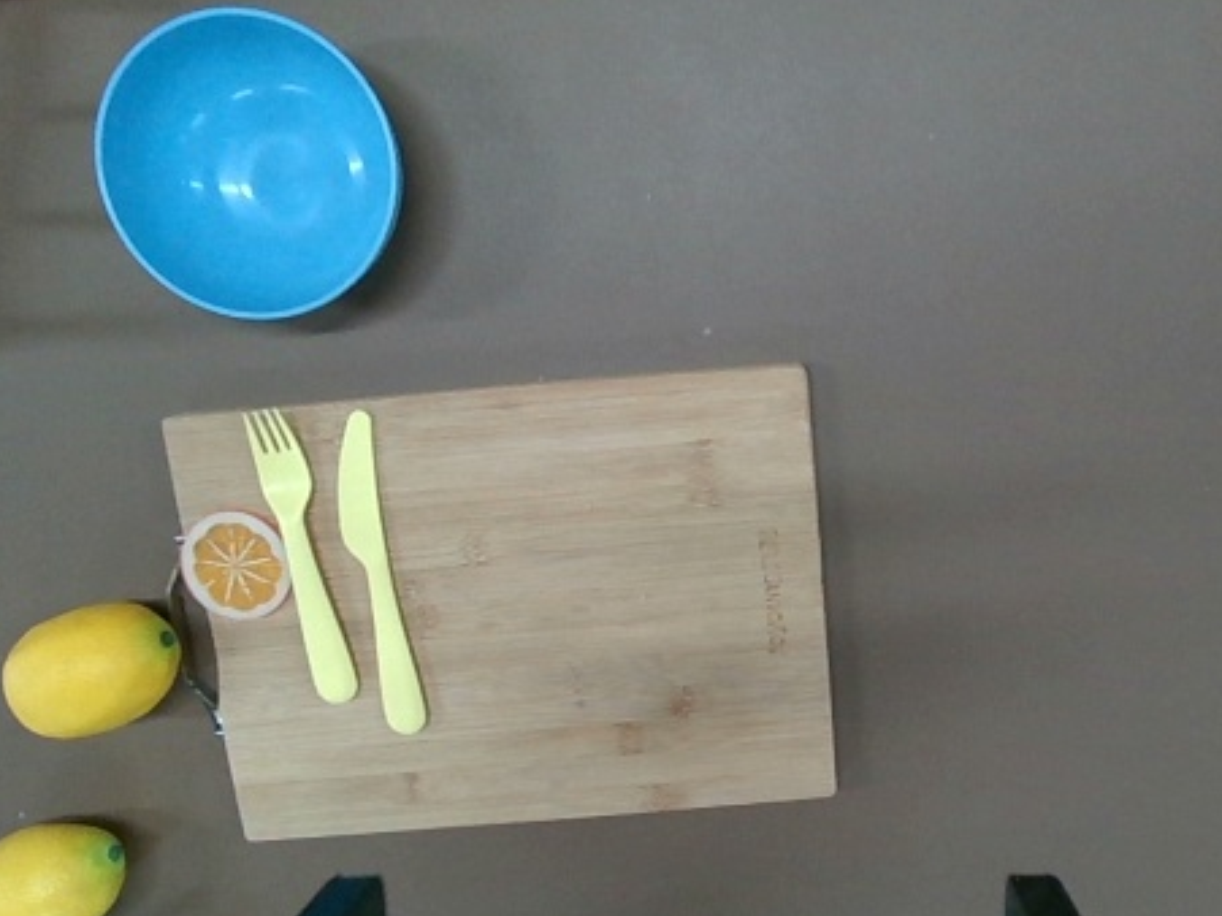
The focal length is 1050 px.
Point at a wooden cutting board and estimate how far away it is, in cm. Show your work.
Location: (608, 546)
Opposite edges: (212, 626), (819, 580)
Apparent size = √((819 − 212)² + (626 − 580)²) = 609 px
True size ≈ 32.3 cm
Depth = focal length × true size / apparent size = 1050 × 32.3 / 609 = 55.7 cm
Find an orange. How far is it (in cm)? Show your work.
Location: (234, 556)
Opposite edges: (235, 513), (235, 619)
Apparent size = 619 − 513 = 106 px
True size ≈ 5.6 cm
Depth = focal length × true size / apparent size = 1050 × 5.6 / 106 = 55.5 cm
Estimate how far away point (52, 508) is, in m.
0.552
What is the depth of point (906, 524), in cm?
56.3
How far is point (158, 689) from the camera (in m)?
0.541
